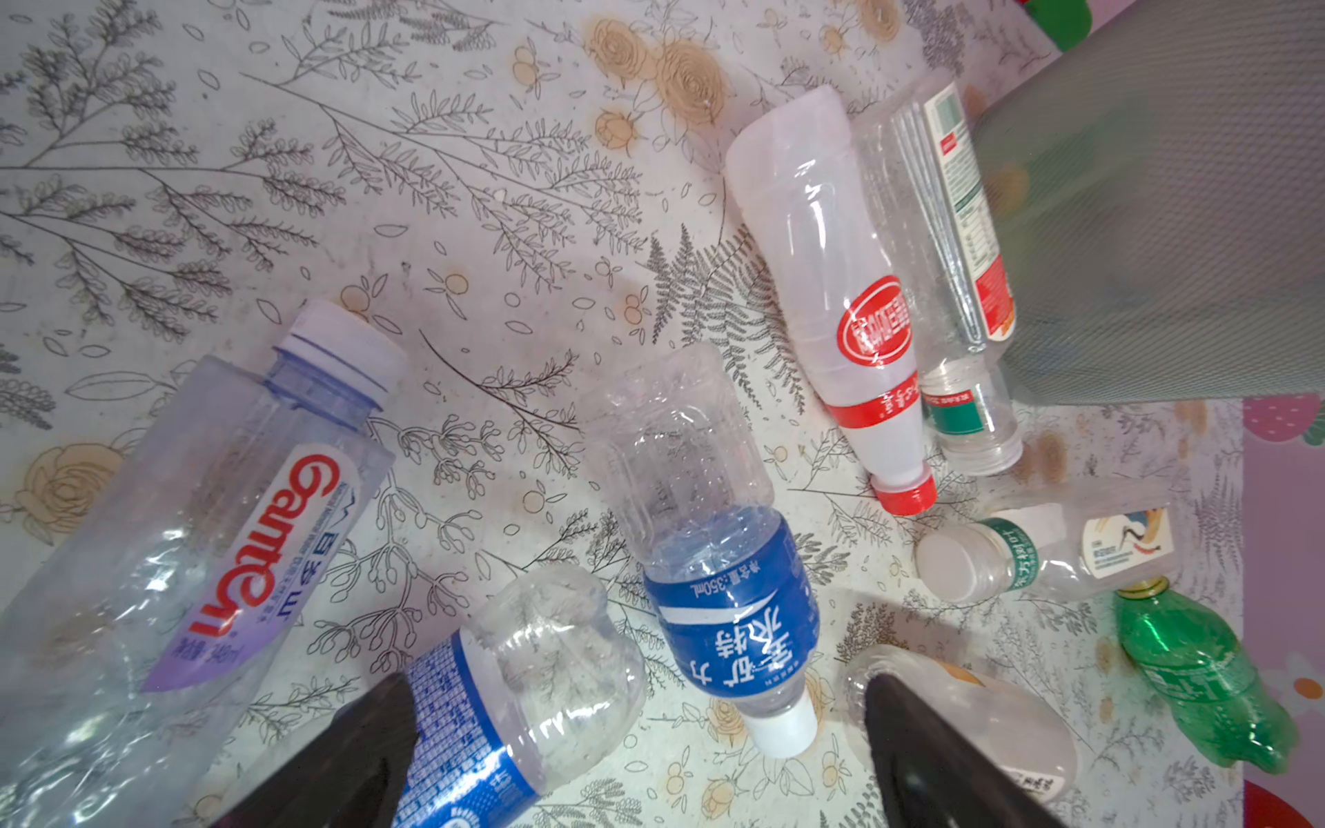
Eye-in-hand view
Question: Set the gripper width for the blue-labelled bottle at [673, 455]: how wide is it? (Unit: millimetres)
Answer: Approximately 60 millimetres.

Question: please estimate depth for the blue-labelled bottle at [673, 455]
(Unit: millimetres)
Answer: Around 227 millimetres.

